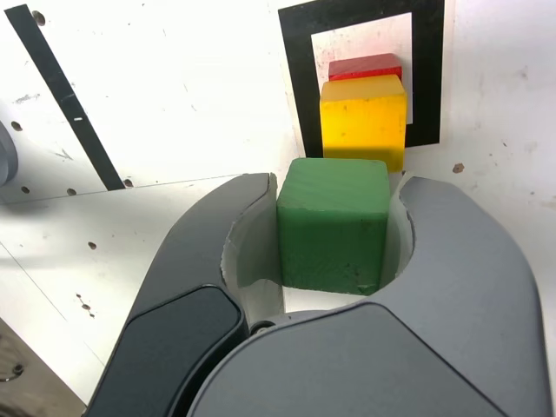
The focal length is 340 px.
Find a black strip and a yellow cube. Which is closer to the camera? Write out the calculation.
Black strip: at (20, 17), depth: about 23.9 cm
Yellow cube: at (363, 110), depth: about 15.9 cm
Comparison: 15.9 < 23.9
Answer: yellow cube
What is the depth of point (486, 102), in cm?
22.4
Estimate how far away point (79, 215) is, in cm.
34.0
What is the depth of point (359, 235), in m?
0.111
